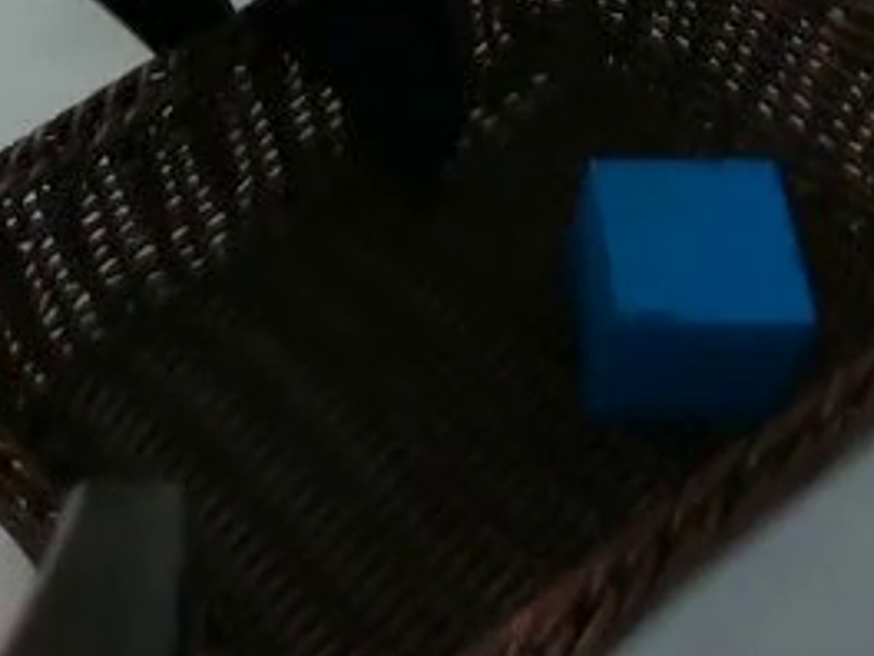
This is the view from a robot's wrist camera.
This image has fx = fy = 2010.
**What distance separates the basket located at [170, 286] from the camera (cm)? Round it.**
Looks like 57 cm.

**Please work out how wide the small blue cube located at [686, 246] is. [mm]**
The small blue cube located at [686, 246]: about 57 mm.

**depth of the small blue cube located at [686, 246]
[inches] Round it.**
I'd estimate 20 in.

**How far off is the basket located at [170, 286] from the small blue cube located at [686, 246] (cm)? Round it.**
I get 14 cm.

